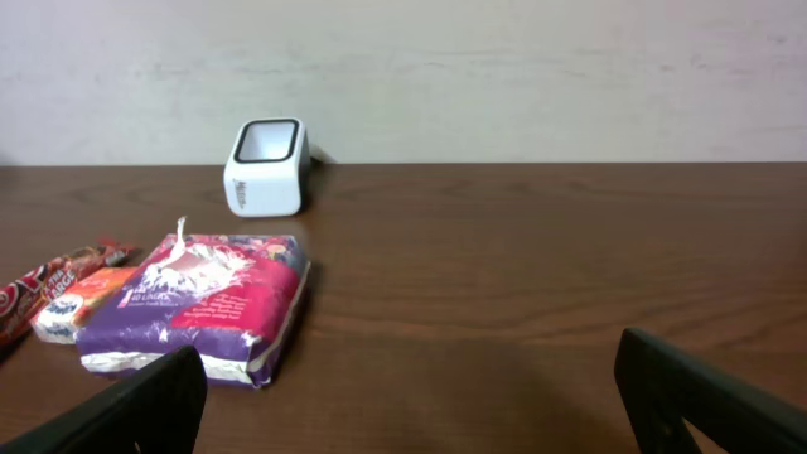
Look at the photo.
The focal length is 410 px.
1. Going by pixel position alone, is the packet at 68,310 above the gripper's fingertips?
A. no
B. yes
B.
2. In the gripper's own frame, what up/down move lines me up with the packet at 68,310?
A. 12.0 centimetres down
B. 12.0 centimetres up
A.
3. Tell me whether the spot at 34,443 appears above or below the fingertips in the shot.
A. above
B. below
B.
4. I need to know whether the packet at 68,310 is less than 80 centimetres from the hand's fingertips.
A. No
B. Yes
B.
